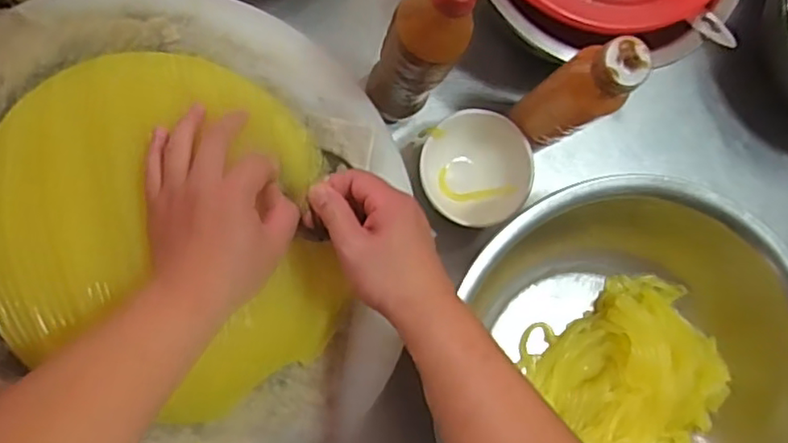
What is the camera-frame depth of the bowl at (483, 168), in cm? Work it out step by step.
Opposite edges: (476, 109), (476, 228)
Physical size across the line of sight ≈ 11.7 cm
Size in pixels = 228 − 109 = 119 px
Focal length ≈ 610 px
Distance from the camera = focal length × physical size ÷ size in pixels = 610 × 11.7 ÷ 119 = 60.0 cm
